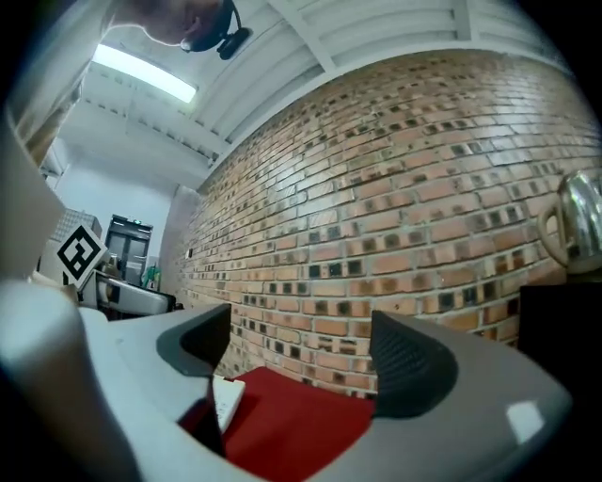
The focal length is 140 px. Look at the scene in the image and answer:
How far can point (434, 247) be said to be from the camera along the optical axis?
12.35 inches

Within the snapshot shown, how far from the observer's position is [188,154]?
5.459ft

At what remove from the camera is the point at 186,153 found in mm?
1637

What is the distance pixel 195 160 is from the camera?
5.755ft

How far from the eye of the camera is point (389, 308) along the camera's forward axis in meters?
0.344

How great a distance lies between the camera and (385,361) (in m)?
0.052

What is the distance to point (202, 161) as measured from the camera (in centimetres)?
185.1
